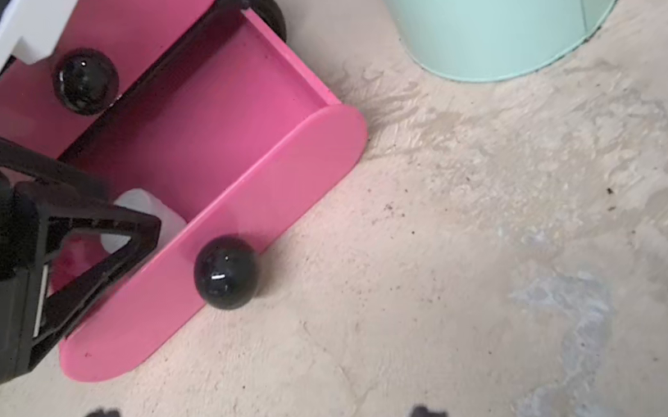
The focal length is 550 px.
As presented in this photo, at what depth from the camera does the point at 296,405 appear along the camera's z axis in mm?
243

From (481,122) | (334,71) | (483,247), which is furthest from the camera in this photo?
(334,71)

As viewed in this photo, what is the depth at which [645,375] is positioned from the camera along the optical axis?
7.83 inches

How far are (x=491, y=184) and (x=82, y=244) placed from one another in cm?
18.3

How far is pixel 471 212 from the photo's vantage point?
246 mm

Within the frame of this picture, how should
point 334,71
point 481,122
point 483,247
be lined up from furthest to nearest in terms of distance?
point 334,71
point 481,122
point 483,247

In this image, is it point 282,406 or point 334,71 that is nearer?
point 282,406

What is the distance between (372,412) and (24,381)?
217 mm

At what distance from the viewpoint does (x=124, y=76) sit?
275 mm

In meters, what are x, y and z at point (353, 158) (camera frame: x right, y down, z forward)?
(0.008, -0.024, 0.275)

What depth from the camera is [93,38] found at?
25.3 cm

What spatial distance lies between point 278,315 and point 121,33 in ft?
0.493

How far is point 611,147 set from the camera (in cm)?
23.3

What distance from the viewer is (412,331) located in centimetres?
23.5

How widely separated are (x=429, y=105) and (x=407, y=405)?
0.428 ft

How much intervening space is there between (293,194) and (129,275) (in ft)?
0.279

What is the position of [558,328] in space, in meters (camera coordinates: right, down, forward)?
(0.077, 0.038, 0.214)

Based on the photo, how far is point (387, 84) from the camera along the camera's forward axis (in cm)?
29.6

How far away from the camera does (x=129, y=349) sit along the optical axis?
0.272 metres

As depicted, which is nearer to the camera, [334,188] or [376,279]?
[376,279]

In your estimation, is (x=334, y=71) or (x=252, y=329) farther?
(x=334, y=71)

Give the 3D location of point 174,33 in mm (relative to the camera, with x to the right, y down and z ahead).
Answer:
(-85, -87, 276)

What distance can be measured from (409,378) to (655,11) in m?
0.179
